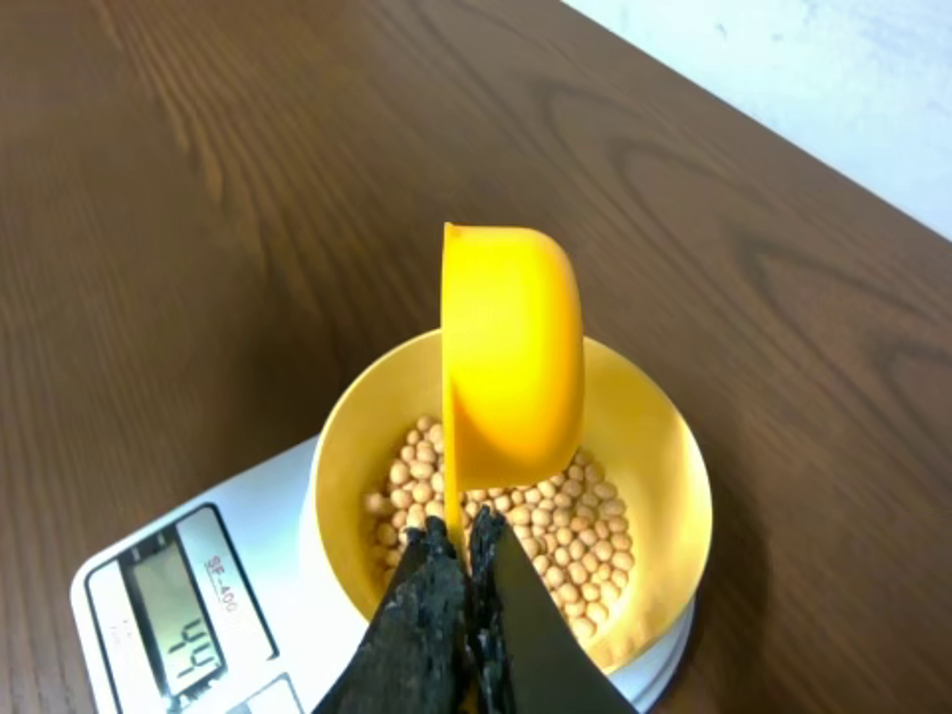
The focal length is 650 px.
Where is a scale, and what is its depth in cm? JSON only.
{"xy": [219, 621], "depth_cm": 22.9}
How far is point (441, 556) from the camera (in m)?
0.09
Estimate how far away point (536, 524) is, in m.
0.22
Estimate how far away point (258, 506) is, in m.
0.25
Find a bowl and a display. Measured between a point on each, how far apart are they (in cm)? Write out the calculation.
Bowl: pixel (637, 437), depth ~ 21.5 cm
Display: pixel (175, 613), depth ~ 23.3 cm
Offset across the image ~ 17.6 cm
Depth offset = 23.3 - 21.5 = 1.8 cm
Distance = sqrt(offset across the image**2 + depth offset**2) = sqrt(17.6**2 + 1.8**2) = 17.7 cm
